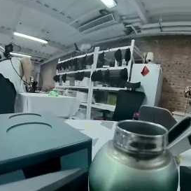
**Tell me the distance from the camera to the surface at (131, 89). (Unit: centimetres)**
Approx. 187.1 cm.

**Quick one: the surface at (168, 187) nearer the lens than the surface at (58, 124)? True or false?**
True.

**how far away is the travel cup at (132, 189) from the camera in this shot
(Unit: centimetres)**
Approx. 4.6 cm.

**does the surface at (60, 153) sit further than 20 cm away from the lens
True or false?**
False.

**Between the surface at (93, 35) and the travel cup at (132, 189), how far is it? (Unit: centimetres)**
Approx. 376.6 cm.

